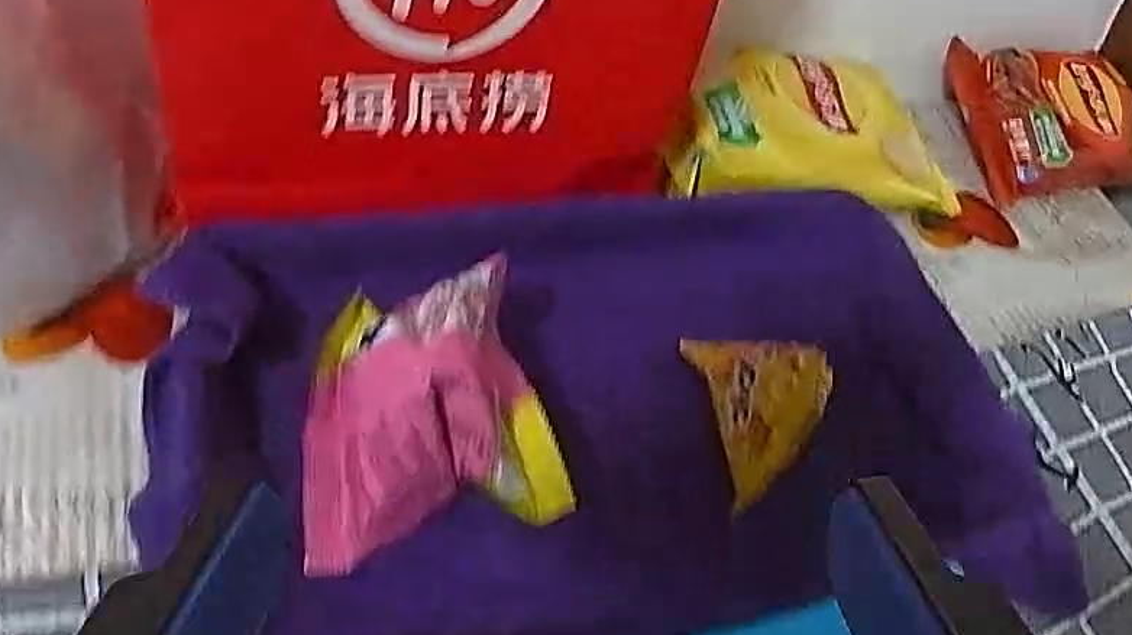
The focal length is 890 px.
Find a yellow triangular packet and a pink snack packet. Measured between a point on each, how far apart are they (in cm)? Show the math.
Yellow triangular packet: at (760, 418), depth ≈ 33.4 cm
Pink snack packet: at (413, 425), depth ≈ 28.8 cm
Gap across the image ≈ 12.6 cm
Depth gap = 33.4 − 28.8 = 4.6 cm
Distance = √(gap across the image² + depth gap²) = √(12.6² + 4.6²) = 13.4 cm
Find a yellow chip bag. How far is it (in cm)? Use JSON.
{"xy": [804, 129], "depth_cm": 47.3}
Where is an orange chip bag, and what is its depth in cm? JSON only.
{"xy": [1057, 122], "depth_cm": 54.4}
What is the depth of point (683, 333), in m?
0.40
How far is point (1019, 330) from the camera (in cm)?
44.6
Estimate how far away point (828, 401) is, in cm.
38.5
